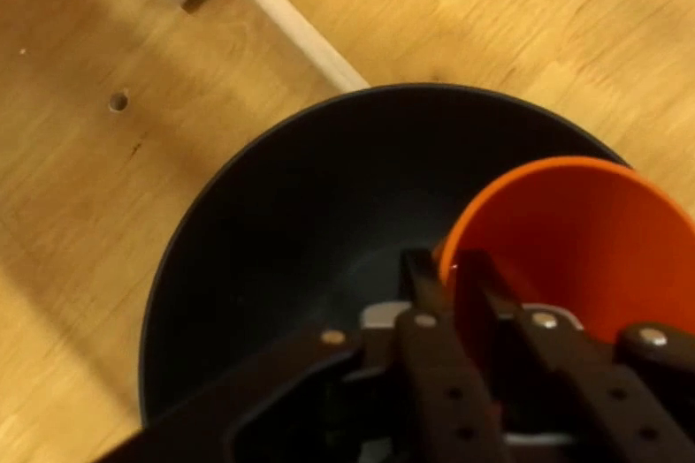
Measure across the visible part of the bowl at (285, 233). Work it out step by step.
True size: about 14.1 cm
Edge pixels: (141, 329), (522, 100)
Size in pixels = sqrt((522 - 141)^2 + (329 - 100)^2) = 445 px
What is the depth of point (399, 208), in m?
0.249
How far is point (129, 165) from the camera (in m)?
0.302
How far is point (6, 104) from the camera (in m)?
0.325
